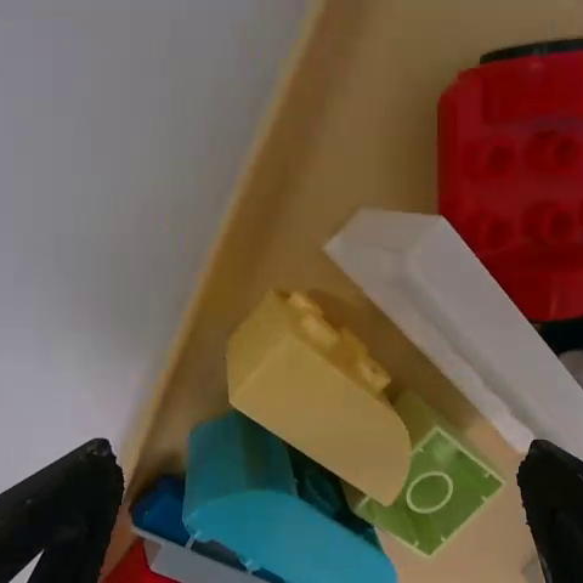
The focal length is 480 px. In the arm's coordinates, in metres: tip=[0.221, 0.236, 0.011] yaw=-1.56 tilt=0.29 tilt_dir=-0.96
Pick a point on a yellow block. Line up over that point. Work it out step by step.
Yellow block: pixel (317, 401)
Where the gripper would land: (307, 442)
Gap right in the image ≈ 0.003 m
Gap up in the image ≈ 0.010 m
Image right, in the arm's axes = (cos(yaw), sin(yaw)) = (cos(-1.56), sin(-1.56)) = (0.011, -1.000)
Image up, in the arm's axes = (-sin(yaw), cos(yaw)) = (1.000, 0.011)
Move = gap right × image right + gap up × image up = 0.003 × (0.011, -1.000) + 0.010 × (1.000, 0.011) = (0.010, -0.003) m
Goal = tip + move = (0.221, 0.236) + (0.010, -0.003) = (0.231, 0.233) m
Distance to move = √(0.010² + (-0.003)²) = 0.010 m
Lined up before moving (within 0.02 m)? 0.010 < 0.02, so yes
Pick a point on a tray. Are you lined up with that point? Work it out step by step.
Tray: pixel (379, 135)
Where the gripper would land: (307, 442)
Gap right in the image ≈ 0.026 m
Gap up in the image ≈ 0.065 m
Image right, in the arm's axes = (cos(yaw), sin(yaw)) = (cos(-1.56), sin(-1.56)) = (0.011, -1.000)
Image up, in the arm's axes = (-sin(yaw), cos(yaw)) = (1.000, 0.011)
Move = gap right × image right + gap up × image up = 0.026 × (0.011, -1.000) + 0.065 × (1.000, 0.011) = (0.065, -0.025) m
Goal = tip + move = (0.221, 0.236) + (0.065, -0.025) = (0.286, 0.211) m
Distance to move = √(0.065² + (-0.025)²) = 0.070 m
Lined up (within 0.02 m)? 0.070 ≥ 0.02, so no
